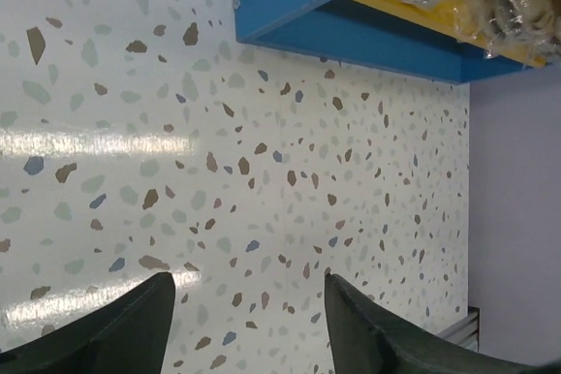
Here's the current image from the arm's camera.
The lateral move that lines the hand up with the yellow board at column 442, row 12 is 166 mm right.
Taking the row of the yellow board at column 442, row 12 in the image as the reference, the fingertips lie below it.
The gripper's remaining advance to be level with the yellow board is 278 mm.
